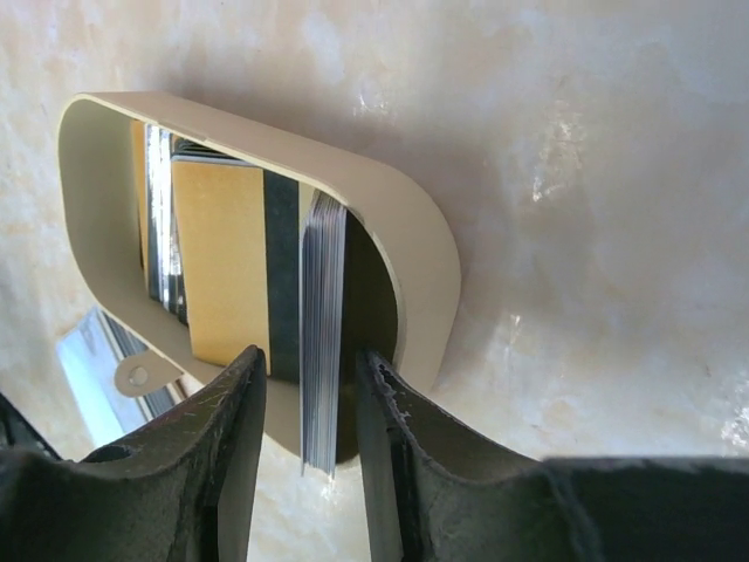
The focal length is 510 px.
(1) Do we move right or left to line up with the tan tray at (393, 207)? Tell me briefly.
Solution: To bring the tool in line with the tan tray at (393, 207), nudge it right.
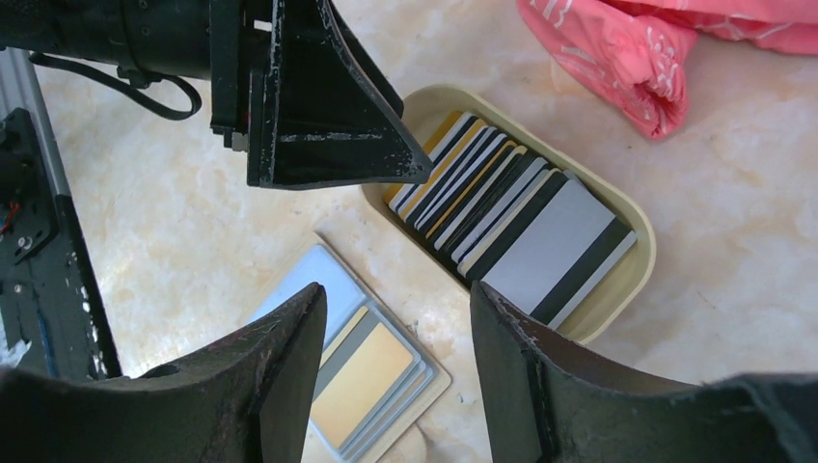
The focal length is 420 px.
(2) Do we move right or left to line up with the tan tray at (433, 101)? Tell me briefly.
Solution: To bring the tool in line with the tan tray at (433, 101), nudge it right.
